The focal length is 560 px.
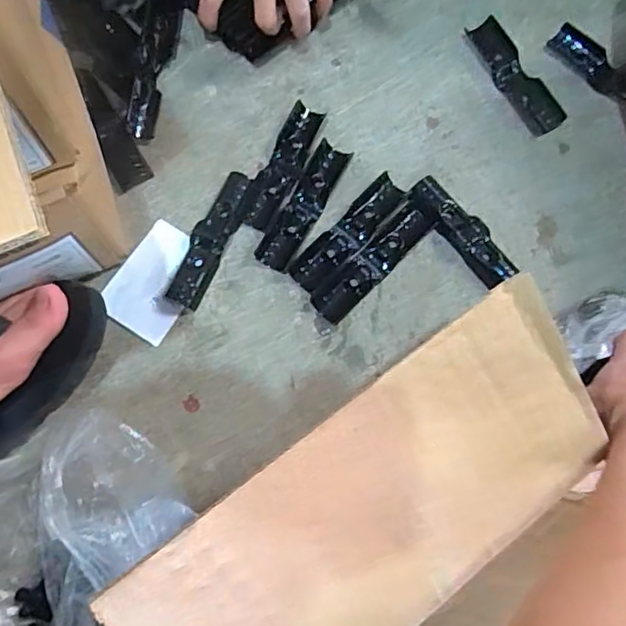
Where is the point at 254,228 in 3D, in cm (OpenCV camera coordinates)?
(-5.3, -7.6, 50.3)

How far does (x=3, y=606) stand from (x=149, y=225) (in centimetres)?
32.1

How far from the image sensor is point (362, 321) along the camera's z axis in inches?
19.13

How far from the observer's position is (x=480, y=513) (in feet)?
1.002

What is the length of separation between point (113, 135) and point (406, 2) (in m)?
0.320

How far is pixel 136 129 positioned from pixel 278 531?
40.3 centimetres

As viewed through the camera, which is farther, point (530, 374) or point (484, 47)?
point (484, 47)

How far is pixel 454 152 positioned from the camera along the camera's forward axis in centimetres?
52.8

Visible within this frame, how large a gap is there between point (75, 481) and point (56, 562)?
7.1 cm

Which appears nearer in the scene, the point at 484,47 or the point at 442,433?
the point at 442,433

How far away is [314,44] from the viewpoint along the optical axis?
554 millimetres

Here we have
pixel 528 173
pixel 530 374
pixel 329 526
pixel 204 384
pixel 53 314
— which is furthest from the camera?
pixel 528 173

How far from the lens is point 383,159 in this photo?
0.521m

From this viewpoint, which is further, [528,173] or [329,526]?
[528,173]

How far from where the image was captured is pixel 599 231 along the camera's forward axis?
0.510 metres

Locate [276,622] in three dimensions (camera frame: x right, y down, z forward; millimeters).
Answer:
(-18, 150, 272)

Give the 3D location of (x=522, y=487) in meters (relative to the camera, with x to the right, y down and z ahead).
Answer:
(0.116, 0.097, 0.312)

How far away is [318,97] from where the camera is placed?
540 millimetres

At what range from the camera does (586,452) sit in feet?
1.074

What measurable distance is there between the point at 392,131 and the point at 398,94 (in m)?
0.041

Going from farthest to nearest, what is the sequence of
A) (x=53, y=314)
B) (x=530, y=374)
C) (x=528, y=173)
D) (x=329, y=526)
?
(x=528, y=173) → (x=53, y=314) → (x=530, y=374) → (x=329, y=526)

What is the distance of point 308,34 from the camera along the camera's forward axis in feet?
1.816

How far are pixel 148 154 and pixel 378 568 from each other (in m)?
0.411
